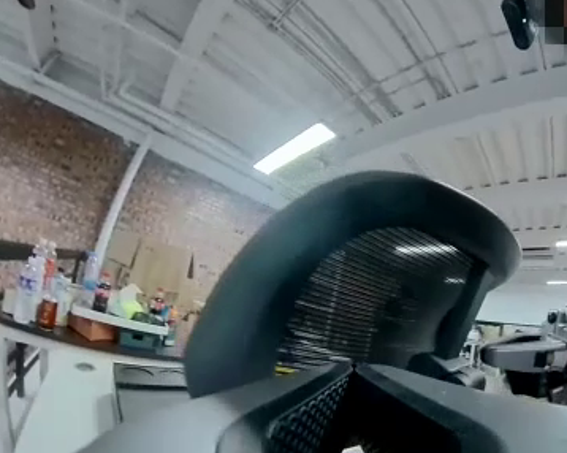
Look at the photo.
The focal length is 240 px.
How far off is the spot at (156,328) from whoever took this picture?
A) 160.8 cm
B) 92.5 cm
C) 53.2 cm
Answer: B) 92.5 cm
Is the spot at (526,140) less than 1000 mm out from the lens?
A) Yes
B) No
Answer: B) No
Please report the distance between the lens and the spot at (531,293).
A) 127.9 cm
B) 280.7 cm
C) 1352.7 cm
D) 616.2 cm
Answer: B) 280.7 cm
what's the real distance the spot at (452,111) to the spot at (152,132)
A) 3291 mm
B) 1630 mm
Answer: A) 3291 mm
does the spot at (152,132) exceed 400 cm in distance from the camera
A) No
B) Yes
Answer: A) No
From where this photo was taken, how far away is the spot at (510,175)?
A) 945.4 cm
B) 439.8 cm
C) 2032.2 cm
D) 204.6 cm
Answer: D) 204.6 cm
